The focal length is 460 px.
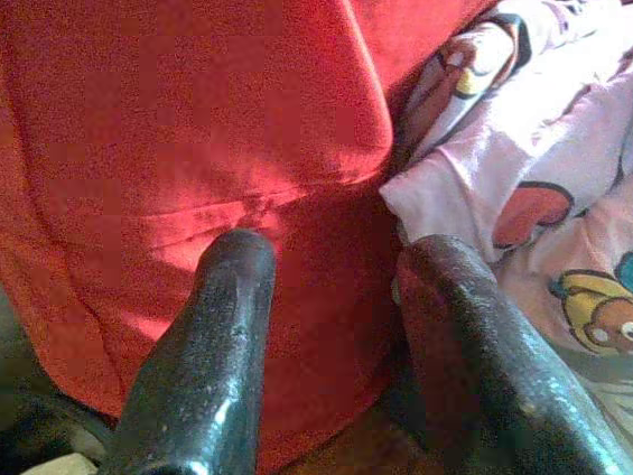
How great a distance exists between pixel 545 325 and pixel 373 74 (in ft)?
0.776

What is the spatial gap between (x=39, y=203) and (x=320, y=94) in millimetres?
124

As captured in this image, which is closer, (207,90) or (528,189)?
(207,90)

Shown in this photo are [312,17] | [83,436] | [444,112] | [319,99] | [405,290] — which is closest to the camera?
[405,290]

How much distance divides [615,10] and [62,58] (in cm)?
43.1

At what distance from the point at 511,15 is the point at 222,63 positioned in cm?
23.8

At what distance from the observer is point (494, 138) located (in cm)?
29.8

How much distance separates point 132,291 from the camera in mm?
239

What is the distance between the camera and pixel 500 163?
0.983 feet

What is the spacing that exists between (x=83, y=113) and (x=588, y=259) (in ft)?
1.018

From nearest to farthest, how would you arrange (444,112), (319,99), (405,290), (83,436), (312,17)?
1. (405,290)
2. (312,17)
3. (319,99)
4. (444,112)
5. (83,436)

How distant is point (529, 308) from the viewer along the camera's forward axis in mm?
339

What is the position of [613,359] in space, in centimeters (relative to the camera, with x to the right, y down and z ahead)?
(21.6, 8.9, 33.2)

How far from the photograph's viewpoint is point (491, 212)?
31.1 cm

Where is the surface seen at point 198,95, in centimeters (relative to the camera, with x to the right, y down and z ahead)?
(-4.4, -5.2, 16.3)

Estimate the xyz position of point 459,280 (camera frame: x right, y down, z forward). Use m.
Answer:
(0.024, 0.007, 0.077)

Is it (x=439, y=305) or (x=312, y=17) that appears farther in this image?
(x=312, y=17)

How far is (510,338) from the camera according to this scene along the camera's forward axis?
0.211 ft

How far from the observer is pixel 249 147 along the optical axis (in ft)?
0.651

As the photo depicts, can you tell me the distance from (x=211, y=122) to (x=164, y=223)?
0.057 metres

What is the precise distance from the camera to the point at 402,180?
0.306m

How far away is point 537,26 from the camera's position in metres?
0.317

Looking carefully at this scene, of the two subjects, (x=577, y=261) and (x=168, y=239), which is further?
(x=577, y=261)
